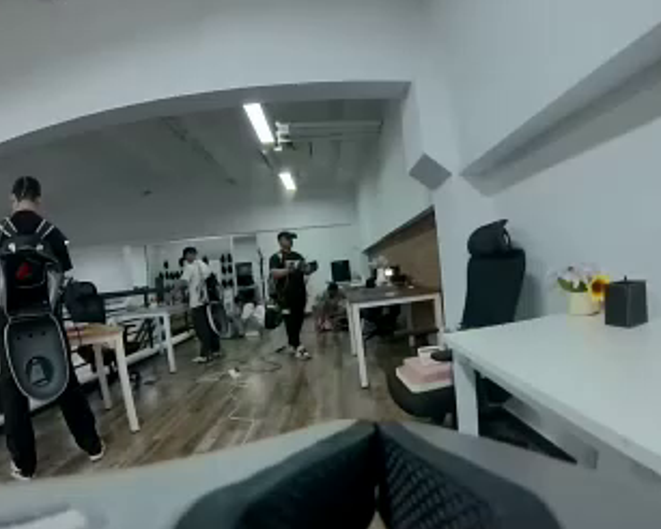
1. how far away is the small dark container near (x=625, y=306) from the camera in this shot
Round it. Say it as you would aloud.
sixty-four centimetres
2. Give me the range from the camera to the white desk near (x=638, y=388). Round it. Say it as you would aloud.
thirty-six centimetres
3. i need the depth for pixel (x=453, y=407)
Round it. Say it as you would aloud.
one hundred nineteen centimetres
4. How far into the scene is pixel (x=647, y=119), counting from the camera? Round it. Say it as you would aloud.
sixty-three centimetres
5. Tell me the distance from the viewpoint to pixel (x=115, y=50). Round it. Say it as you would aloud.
one hundred eighty-six centimetres
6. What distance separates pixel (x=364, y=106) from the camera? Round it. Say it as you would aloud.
three hundred ninety-six centimetres
